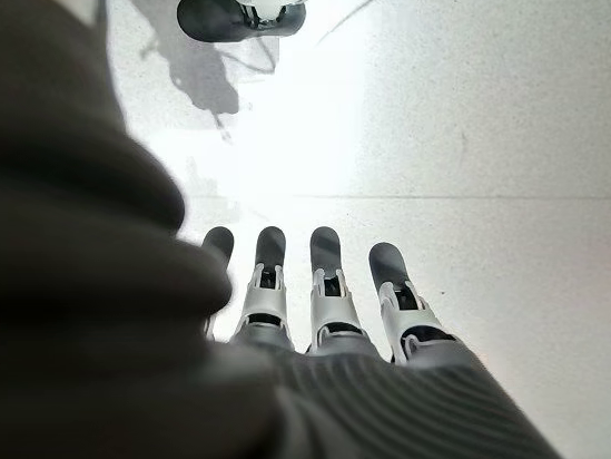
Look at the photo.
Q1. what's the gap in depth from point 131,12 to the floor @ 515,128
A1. 122 mm

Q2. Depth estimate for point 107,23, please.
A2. 445 mm

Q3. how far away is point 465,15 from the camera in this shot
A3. 505 mm

